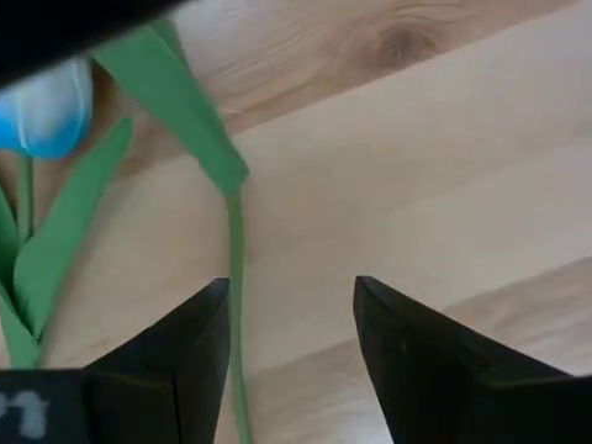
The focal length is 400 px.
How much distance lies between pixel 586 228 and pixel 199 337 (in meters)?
0.151

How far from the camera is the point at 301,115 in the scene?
13.3 centimetres

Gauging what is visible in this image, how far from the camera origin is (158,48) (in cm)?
11.8

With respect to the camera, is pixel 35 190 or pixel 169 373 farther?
pixel 35 190

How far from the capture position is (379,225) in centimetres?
14.6

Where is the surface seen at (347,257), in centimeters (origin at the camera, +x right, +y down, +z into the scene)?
(1.8, 1.3, 14.8)

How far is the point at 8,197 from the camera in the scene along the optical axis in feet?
0.409

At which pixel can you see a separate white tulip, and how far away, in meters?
(37, 109), 0.098 meters

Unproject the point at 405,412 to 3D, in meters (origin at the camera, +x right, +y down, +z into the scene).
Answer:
(0.021, 0.037, 0.079)

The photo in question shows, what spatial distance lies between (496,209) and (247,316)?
3.88 inches

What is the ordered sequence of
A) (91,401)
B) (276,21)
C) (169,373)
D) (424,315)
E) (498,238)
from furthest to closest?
1. (498,238)
2. (276,21)
3. (424,315)
4. (169,373)
5. (91,401)

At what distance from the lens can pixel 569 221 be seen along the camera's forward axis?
0.503 feet

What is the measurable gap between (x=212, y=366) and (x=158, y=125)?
3.25 inches

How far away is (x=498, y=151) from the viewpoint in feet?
0.471

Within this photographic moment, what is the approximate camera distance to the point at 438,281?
154mm

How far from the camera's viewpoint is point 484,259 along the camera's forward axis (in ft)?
0.505

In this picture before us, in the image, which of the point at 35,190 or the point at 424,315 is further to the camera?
the point at 35,190
